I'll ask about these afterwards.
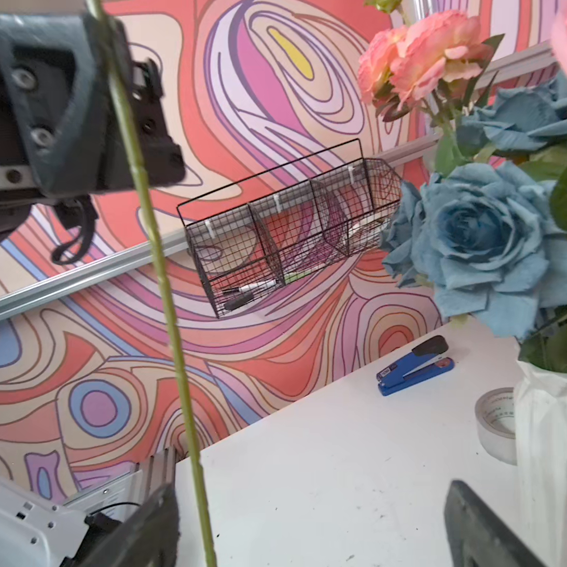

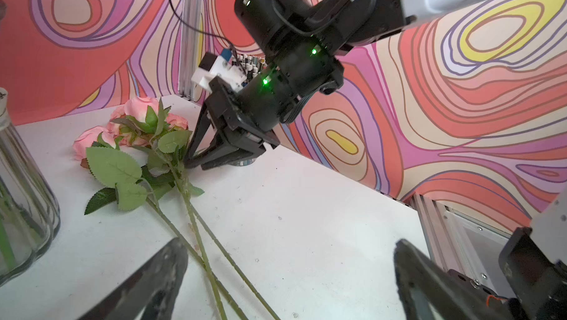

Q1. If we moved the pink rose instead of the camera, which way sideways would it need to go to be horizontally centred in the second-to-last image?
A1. left

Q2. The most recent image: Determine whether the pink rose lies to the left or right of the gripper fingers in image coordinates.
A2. left

